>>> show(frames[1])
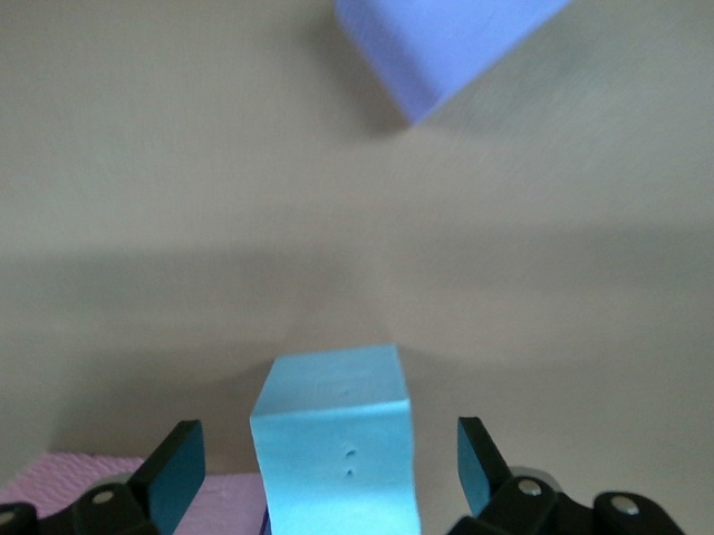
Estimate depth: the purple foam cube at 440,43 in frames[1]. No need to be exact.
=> About 14cm
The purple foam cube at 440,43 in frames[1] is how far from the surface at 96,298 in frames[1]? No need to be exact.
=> About 19cm
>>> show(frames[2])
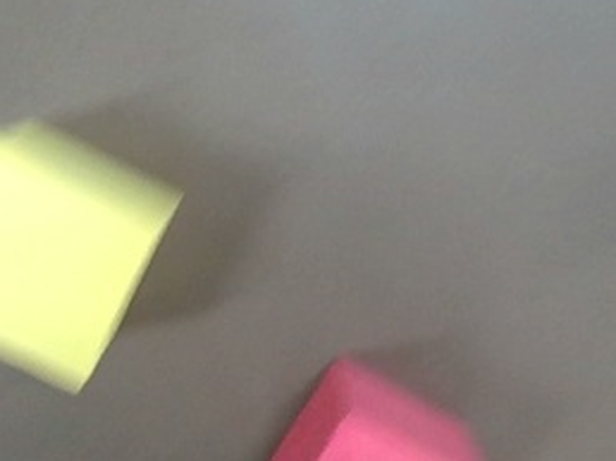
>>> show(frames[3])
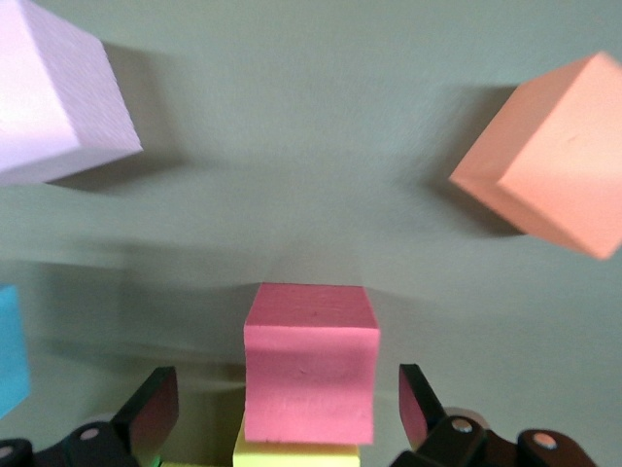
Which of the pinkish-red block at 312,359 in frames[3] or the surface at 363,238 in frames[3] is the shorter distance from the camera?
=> The pinkish-red block at 312,359 in frames[3]
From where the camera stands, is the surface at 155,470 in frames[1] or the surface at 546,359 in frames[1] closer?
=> The surface at 155,470 in frames[1]
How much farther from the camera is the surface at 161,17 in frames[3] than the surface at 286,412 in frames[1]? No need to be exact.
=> 5cm
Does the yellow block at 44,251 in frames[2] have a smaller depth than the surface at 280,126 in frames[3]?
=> No
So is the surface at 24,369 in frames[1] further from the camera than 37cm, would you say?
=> No
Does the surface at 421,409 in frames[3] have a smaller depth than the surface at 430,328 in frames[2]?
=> Yes
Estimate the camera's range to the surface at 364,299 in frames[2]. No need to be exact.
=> About 36cm
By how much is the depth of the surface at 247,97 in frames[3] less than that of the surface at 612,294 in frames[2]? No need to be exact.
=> 16cm
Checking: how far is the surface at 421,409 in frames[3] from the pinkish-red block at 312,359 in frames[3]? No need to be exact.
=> About 6cm
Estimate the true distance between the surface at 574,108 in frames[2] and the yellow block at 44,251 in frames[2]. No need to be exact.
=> About 20cm
